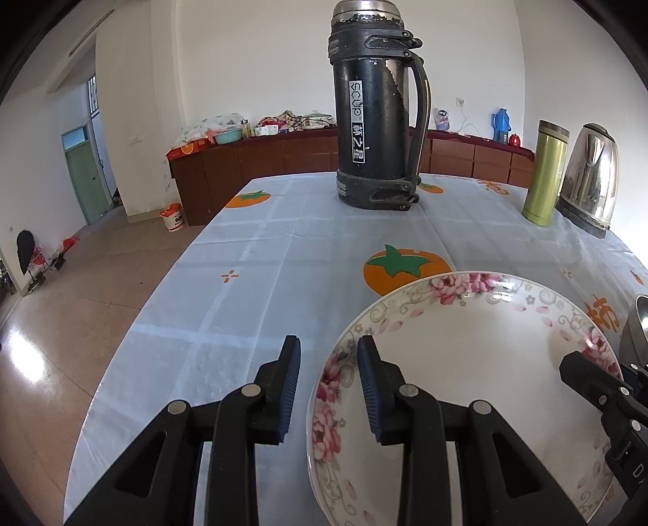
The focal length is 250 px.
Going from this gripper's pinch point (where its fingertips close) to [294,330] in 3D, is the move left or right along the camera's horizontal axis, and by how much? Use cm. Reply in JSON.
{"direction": "left", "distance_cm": 2.4}

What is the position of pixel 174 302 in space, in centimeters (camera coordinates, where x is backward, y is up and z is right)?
(-22.2, -2.4, -15.7)

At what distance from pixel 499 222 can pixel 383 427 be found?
0.377 metres

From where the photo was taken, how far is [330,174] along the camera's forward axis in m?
0.507

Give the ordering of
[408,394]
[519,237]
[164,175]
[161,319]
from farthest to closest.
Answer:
1. [164,175]
2. [519,237]
3. [161,319]
4. [408,394]

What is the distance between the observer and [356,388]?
0.118 meters

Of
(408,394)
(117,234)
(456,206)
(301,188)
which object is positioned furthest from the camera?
(117,234)

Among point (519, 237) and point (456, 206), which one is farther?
point (456, 206)

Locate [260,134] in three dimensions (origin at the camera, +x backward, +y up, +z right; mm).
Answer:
(-1891, 1281, -588)

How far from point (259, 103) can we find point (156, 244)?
5.795ft

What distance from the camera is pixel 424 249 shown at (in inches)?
10.33

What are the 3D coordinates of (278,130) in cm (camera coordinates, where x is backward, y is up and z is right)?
(-188.0, 130.2, -42.8)

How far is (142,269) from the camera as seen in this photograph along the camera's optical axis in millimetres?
1807

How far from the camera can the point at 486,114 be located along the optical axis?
1647 mm

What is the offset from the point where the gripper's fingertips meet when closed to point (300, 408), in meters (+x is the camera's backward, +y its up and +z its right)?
(-0.007, -0.045, -0.016)

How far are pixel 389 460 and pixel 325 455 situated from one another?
40 millimetres

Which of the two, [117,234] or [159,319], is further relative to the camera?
[117,234]

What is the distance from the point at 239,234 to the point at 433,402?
0.312 meters

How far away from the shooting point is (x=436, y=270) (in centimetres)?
23.2

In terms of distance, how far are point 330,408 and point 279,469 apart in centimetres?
5.7

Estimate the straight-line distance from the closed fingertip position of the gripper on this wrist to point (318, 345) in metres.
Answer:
0.047

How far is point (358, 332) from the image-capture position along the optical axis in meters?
0.129

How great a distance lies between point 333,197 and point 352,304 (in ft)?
0.806

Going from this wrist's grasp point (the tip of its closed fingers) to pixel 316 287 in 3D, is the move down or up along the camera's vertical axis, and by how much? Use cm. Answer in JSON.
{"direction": "up", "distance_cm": 2.7}

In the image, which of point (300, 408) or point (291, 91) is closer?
point (300, 408)

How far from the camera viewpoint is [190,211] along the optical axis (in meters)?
2.251

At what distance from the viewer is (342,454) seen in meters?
0.089
